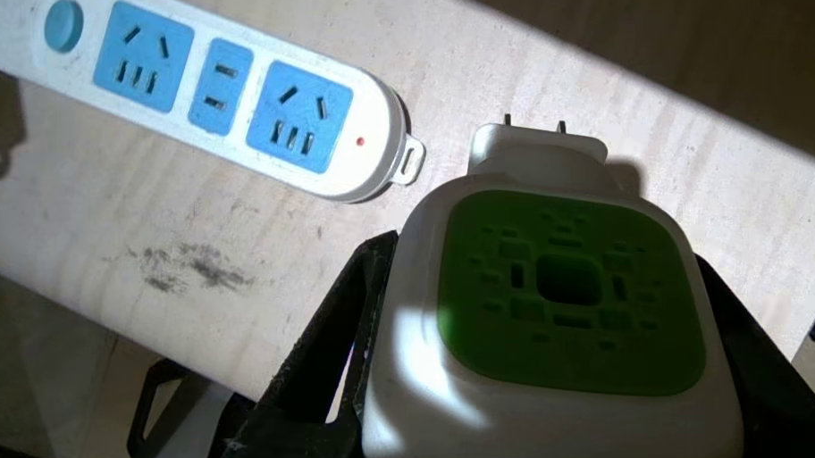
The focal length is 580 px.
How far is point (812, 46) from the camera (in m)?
0.225
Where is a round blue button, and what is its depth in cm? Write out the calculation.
Pixel: (63, 25)
Opposite edges: (57, 53), (70, 0)
Size in pixels = √((70 − 57)² + (53 − 0)²) = 55 px
Physical size ≈ 2.1 cm
Distance = focal length × physical size / size in pixels = 580 × 2.1 / 55 = 22.1 cm
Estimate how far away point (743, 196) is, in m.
0.232
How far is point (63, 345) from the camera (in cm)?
108.3
